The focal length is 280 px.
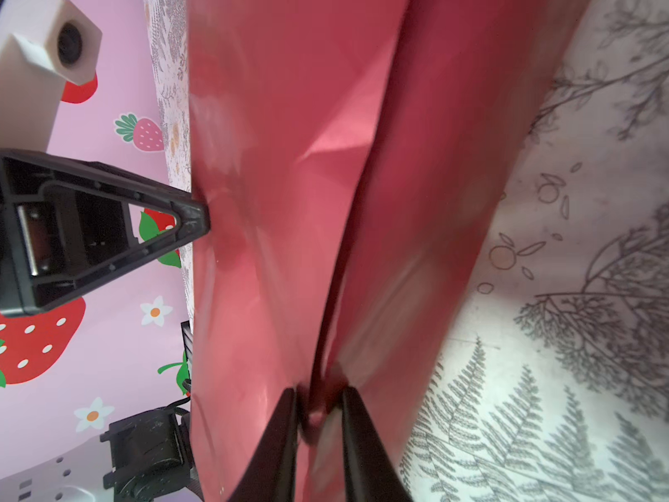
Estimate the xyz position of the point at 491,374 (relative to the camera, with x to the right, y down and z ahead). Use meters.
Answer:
(0.065, 0.048, 0.121)

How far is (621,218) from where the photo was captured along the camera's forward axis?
0.282 feet

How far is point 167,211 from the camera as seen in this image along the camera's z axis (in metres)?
0.135

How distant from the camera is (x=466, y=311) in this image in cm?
12.6

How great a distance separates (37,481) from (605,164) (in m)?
0.483

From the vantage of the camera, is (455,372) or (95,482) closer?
(455,372)

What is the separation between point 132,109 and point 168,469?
61.0 centimetres

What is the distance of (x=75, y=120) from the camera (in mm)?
503

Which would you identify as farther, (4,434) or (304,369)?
(4,434)

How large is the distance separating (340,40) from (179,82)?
46.4 cm

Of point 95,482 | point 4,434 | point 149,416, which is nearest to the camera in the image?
point 95,482

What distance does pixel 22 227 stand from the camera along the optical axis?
0.110 meters

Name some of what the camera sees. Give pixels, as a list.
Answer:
- paper (293, 174)

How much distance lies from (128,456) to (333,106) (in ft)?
1.380

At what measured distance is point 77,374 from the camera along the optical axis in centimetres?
52.9

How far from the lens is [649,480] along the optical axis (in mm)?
91

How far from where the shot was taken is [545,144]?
0.315 feet

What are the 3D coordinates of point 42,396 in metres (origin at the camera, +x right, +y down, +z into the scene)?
(-0.541, 0.252, 0.499)
